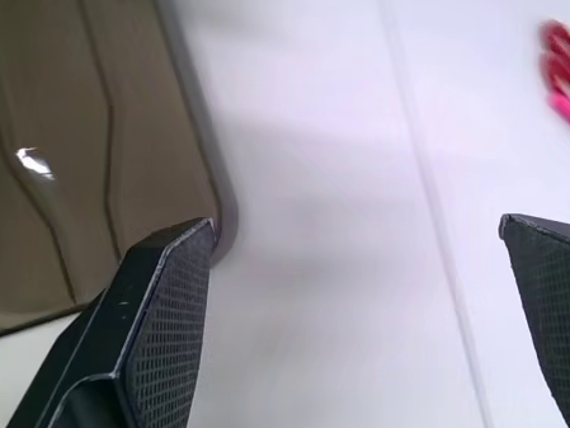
**Question:** How long would a straight line from the point at (x=196, y=240) to the point at (x=370, y=5) be in cm? Digits only.
**Answer:** 27.6

**Question:** Which of the two, the point at (x=460, y=380) or the point at (x=288, y=214), is further from the camera?
**Answer:** point at (x=460, y=380)

**Question:** depth check: the point at (x=196, y=240) vs the point at (x=370, y=5), which is farther
**Answer:** point at (x=370, y=5)

**Question:** Distance from the point at (x=460, y=380) to the point at (x=19, y=153) in cm? Digits only.
**Answer:** 22.1

**Question:** The point at (x=410, y=79) closer than 20 centimetres to the lens? Yes or no?
**Answer:** no

**Question:** The point at (x=150, y=20) is how far from the camera in cm? Digits only.
**Answer:** 20.0

**Question:** how far apart the point at (x=150, y=20) and the point at (x=288, y=214)
(in cm) Digits only.
**Answer:** 9.6

